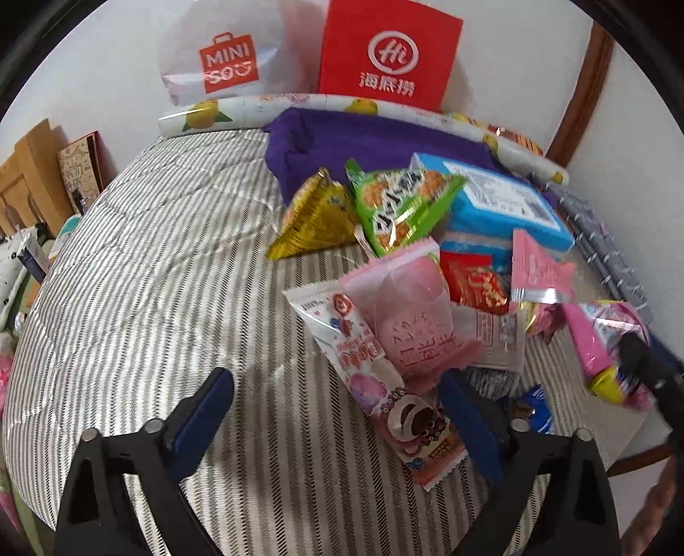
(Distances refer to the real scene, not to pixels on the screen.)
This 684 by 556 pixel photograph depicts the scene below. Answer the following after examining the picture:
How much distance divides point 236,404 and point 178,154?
345mm

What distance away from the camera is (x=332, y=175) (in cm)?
20.5

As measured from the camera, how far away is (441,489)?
0.327 feet

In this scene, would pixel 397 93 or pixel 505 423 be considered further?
pixel 397 93

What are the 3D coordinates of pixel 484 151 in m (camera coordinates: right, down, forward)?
(0.244, -0.241, 0.337)

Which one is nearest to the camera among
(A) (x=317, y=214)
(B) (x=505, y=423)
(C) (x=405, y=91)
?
(B) (x=505, y=423)

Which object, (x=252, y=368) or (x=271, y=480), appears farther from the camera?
(x=252, y=368)

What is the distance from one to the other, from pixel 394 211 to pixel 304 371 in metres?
0.101

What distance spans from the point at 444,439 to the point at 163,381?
0.479 ft

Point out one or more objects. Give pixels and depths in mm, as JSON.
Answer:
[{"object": "lemon-print roll", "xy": [205, 116], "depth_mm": 293}, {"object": "long pink cartoon-printed packet", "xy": [385, 385], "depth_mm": 112}, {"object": "pale pink pastry packet", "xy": [411, 308], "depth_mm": 120}, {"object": "striped bed cover", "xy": [150, 257], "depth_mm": 166}]

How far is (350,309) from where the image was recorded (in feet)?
0.443

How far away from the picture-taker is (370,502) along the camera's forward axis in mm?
95

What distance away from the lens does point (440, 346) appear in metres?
0.116

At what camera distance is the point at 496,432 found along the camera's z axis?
0.061m

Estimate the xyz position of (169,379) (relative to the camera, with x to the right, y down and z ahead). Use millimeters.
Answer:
(-91, 44, 117)

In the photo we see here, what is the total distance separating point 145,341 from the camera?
0.413 ft

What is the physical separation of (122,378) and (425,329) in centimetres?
17.0

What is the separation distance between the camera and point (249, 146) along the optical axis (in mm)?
297
